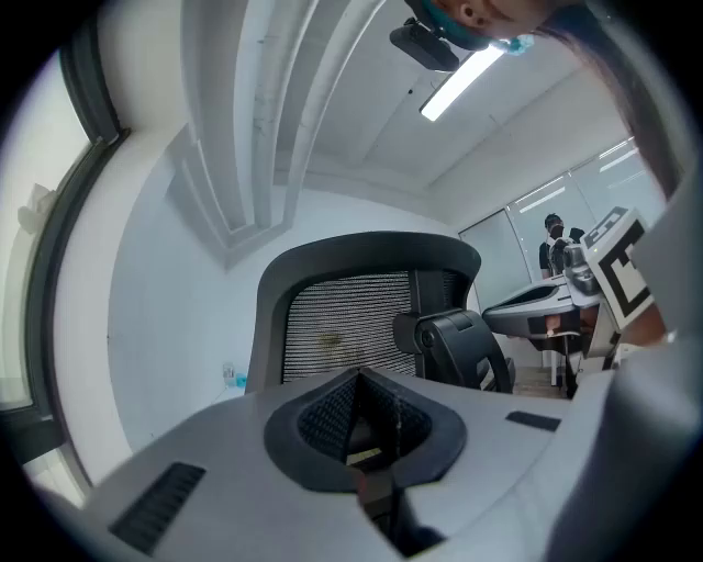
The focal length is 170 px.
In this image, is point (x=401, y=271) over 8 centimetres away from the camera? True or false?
true
